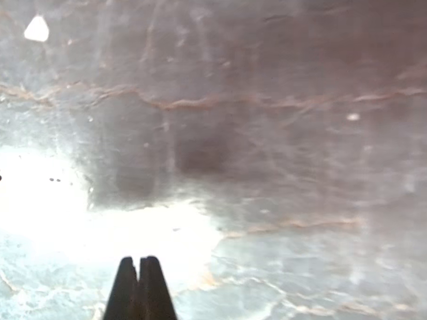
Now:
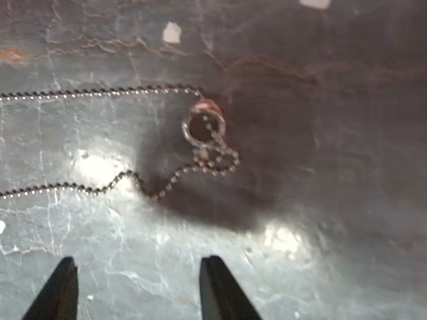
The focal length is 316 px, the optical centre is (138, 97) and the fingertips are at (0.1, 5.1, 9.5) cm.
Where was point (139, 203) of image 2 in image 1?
out of view
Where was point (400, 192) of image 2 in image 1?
[128, 186]
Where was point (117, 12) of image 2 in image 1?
out of view
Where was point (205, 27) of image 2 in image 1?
out of view
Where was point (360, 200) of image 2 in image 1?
[102, 198]
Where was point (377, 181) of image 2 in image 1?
[111, 180]
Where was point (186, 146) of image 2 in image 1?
out of view
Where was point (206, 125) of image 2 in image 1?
out of view
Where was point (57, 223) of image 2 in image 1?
out of view
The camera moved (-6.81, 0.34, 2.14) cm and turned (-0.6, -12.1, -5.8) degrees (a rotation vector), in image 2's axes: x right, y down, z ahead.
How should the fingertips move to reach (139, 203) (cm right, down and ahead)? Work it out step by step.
Match in image 1: out of view, so can't triangulate
Estimated depth: about 12.9 cm
Right of the camera: about 0.1 cm
Down from the camera: about 4.0 cm
Offset = (right, down, depth) - fingertips = (0.1, 4.0, 12.9) - (0.1, 5.1, 9.5) = (0.0, -1.1, 3.4) cm
Is that point where the fingertips would close? no
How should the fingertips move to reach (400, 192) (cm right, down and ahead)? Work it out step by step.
Match in image 1: (128, 186)
Lens distortion: small
With the camera's turn undone = (128, 186) rotated by (0.6, 12.1, 5.8) degrees = (186, 185)
Disparity in x = 186 - 400 = -214 px
Pixels from centre = 186 - 138 = 48 px
Depth = (focal length * move right - pixels from centre * move ahead) / disparity = (316 * (-6.81) - 48 * 2.14) / (-214) = (-2151.96 - 102.72) / (-214) = -2254.68 / (-214) = 10.5 cm
Right of the camera: about 8.7 cm
Down from the camera: about 2.9 cm
Offset = (right, down, depth) - fingertips = (8.7, 2.9, 10.5) - (0.1, 5.1, 9.5) = (8.6, -2.2, 1.0) cm
Is that point where the fingertips would close? no
